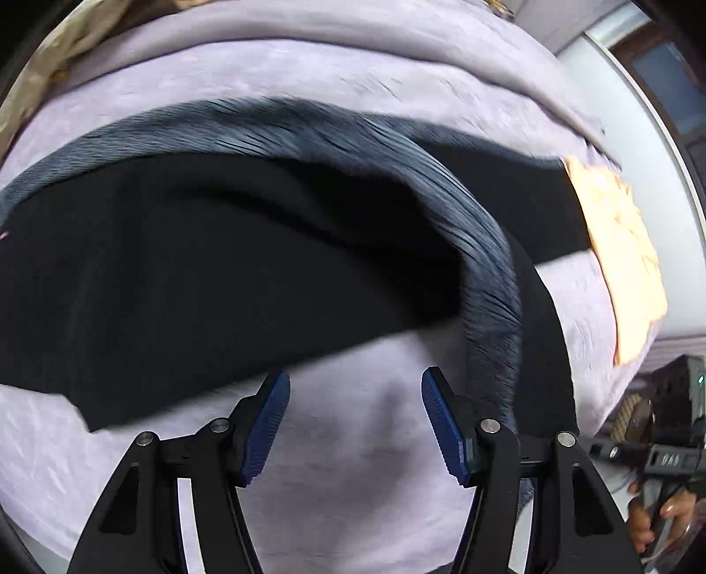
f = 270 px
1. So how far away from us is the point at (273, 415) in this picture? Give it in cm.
9.5 centimeters.
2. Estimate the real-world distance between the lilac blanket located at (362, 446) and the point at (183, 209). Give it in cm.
20.9 centimeters.
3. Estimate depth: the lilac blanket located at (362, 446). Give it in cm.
17.3 centimeters.
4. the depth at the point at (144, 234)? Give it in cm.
14.2 centimeters.
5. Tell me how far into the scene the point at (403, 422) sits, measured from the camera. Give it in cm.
18.5 centimeters.
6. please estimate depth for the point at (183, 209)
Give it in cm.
15.4 centimeters.
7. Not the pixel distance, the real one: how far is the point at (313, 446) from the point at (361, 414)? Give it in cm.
4.0 centimeters.
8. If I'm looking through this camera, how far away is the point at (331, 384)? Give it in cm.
17.4 centimeters.
